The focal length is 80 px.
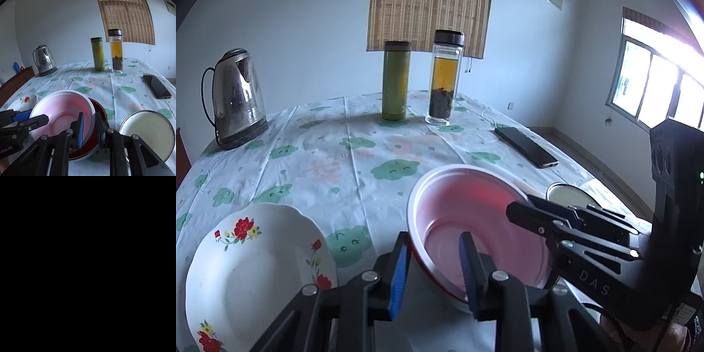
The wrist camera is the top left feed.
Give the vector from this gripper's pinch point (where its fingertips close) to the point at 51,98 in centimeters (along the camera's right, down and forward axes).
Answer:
(-7.5, -2.4, 2.7)

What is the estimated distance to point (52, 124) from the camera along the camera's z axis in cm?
14.8

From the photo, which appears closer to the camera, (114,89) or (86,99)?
(86,99)

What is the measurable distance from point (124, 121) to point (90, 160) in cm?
9.0

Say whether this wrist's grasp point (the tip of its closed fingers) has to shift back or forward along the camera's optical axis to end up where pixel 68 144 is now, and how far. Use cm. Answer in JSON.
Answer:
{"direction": "back", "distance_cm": 6.5}

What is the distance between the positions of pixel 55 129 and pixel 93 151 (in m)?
0.095

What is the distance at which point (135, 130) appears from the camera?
12.0 cm

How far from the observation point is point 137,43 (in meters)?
1.343

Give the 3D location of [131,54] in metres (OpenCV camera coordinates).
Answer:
(0.928, -0.739, 1.505)

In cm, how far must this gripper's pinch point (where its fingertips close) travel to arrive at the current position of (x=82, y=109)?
2.7

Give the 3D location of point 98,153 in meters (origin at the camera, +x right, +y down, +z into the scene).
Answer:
(0.020, 0.116, 0.113)

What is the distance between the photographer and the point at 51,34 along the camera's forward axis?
1.495 m

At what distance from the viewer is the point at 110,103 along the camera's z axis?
218mm

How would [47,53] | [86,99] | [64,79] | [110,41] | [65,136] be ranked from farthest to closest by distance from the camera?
[47,53] > [64,79] > [110,41] > [86,99] > [65,136]

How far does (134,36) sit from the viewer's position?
1.287 metres

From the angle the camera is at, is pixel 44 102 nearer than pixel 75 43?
Yes

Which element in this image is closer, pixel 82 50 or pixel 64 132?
pixel 64 132

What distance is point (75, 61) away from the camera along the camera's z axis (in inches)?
70.20

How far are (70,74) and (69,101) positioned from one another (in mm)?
321

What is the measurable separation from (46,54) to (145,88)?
63.6 cm

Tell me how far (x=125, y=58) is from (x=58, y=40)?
5.233 feet

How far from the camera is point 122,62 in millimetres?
367

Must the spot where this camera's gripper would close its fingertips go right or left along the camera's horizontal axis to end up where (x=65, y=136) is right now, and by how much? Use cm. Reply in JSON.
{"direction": "left", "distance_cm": 2.3}

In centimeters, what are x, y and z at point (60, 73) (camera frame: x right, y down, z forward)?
(-18.3, -9.9, 52.9)

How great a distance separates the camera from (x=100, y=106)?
14.6 cm

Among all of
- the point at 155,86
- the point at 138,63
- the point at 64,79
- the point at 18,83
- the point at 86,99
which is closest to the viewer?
the point at 86,99

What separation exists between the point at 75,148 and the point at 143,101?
221 mm
